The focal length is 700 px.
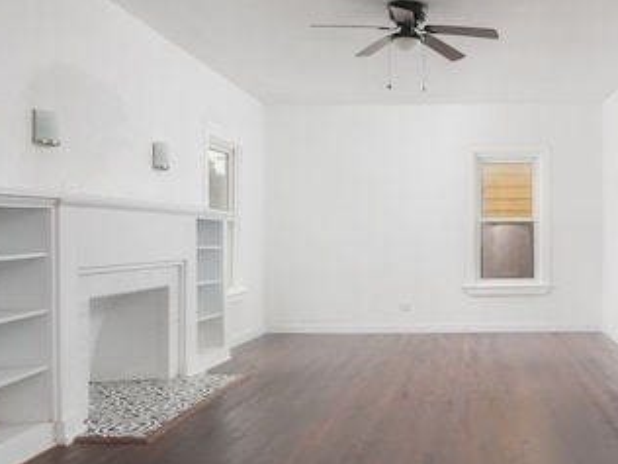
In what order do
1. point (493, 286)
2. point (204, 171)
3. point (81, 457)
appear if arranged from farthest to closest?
point (493, 286)
point (204, 171)
point (81, 457)

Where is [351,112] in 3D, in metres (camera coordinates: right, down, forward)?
(0.53, -1.47, 8.53)

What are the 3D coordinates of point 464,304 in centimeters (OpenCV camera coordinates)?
(189, 87, 835)

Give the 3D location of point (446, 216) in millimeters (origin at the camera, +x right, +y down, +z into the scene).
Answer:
(1690, -194, 8408)

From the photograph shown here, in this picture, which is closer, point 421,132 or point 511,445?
point 511,445

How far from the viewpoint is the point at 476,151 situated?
27.5ft

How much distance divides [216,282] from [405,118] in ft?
11.1

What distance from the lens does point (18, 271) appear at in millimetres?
3937

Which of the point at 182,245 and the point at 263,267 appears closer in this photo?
the point at 182,245

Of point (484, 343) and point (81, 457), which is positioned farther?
point (484, 343)

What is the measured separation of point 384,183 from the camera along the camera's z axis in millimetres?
8474

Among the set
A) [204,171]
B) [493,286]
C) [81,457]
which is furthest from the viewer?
[493,286]

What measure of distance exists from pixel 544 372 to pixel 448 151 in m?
3.38

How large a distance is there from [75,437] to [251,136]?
184 inches

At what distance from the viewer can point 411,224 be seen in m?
8.45

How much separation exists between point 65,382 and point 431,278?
5216 millimetres

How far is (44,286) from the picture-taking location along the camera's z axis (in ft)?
12.9

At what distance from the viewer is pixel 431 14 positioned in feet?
15.9

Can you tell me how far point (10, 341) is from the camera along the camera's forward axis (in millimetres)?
3966

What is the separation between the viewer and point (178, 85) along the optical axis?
6.02 m

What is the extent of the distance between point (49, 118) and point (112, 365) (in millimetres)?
2258

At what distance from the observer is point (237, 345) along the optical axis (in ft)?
24.7

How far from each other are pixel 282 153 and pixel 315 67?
221cm
